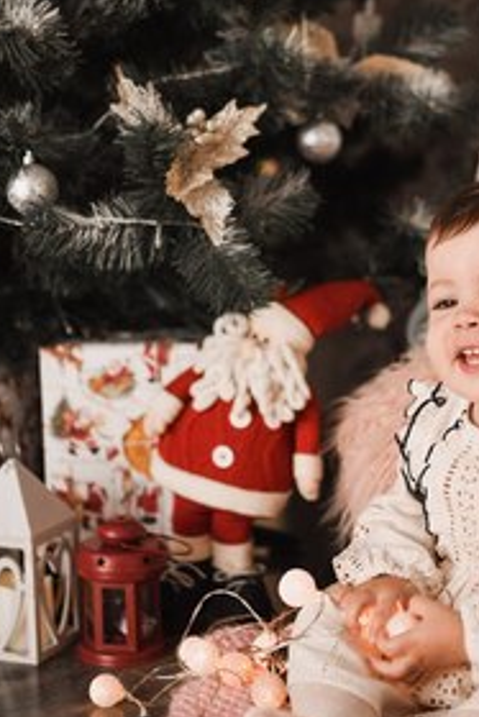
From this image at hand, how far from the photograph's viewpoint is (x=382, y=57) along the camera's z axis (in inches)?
103

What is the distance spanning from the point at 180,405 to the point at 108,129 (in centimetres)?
47

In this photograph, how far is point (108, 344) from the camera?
245 centimetres

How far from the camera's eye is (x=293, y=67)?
7.80 feet

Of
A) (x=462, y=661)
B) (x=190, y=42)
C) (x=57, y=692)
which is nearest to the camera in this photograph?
(x=462, y=661)

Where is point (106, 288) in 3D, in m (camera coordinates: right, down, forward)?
(-0.22, -0.12, 2.54)

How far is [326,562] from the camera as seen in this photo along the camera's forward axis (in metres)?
2.63

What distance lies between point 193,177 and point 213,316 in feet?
1.03

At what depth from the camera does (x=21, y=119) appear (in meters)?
2.28

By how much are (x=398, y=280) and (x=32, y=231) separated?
68cm

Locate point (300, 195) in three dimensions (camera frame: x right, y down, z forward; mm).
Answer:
(96, -254, 2379)

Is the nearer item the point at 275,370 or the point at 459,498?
the point at 459,498

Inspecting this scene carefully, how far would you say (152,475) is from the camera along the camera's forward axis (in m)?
2.44

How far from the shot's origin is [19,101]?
2.36m

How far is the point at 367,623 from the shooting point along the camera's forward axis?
1729 mm

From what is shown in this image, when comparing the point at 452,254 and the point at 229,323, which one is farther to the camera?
the point at 229,323

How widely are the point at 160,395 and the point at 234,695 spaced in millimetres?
645

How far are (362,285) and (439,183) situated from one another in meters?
0.82

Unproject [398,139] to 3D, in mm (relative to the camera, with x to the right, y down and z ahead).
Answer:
(279, -386, 2674)

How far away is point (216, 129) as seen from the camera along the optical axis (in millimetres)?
2284

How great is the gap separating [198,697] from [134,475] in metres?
0.67

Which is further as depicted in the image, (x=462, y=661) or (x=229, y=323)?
(x=229, y=323)

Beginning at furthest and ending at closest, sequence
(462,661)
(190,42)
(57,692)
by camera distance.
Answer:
(190,42) > (57,692) > (462,661)
